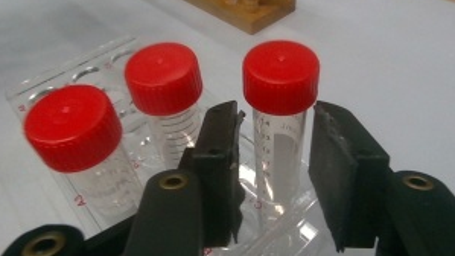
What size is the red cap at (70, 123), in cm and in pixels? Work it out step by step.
Real size ≈ 2.2 cm
Edge pixels: (55, 92), (92, 167)
Size in pixels = √((92 − 55)² + (167 − 92)²) = 84 px
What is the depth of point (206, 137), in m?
0.081
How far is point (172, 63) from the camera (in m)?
0.092
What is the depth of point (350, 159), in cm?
7.3
